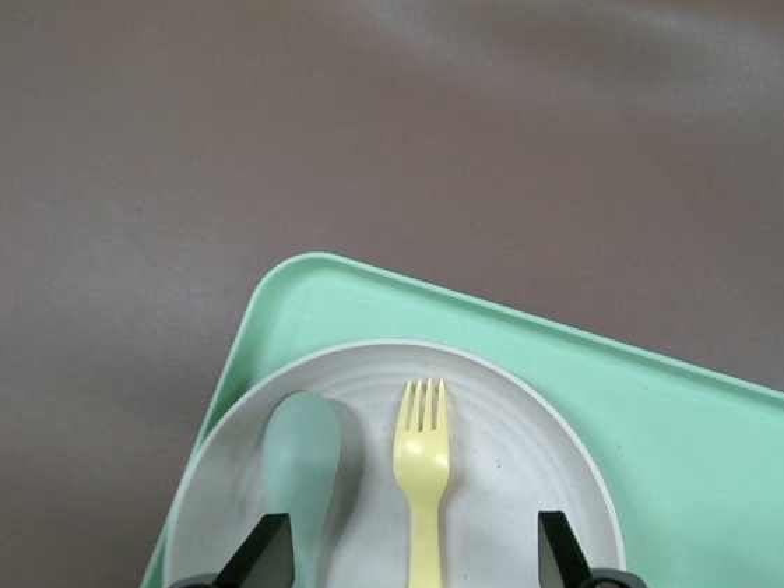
1. After the fork at pixel x=421, y=456 and the spoon at pixel x=302, y=437 trade places, the spoon at pixel x=302, y=437 ends up on which side of where it started in the image, left or right?
right
2. In the camera's view, should the gripper head left or right to get from the spoon at pixel x=302, y=437 to the fork at pixel x=421, y=456?
right
3. To drag the plate at pixel x=520, y=462 toward the centre of the photo, which way should it be pulled, right or left?
left
